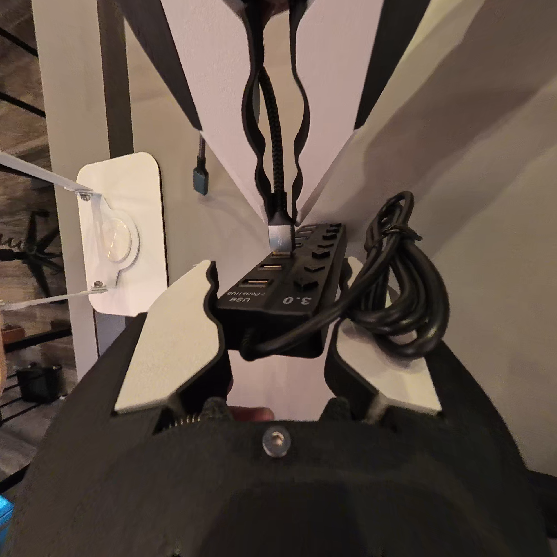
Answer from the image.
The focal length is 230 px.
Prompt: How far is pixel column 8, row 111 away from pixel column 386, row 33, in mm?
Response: 2853 mm

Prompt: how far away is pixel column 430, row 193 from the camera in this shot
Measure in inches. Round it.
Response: 8 in

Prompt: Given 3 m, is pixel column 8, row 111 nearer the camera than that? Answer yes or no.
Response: Yes

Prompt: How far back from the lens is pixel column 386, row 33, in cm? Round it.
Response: 7 cm

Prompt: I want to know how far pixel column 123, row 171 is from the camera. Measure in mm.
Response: 326 mm

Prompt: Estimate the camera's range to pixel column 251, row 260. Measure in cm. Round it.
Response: 28 cm

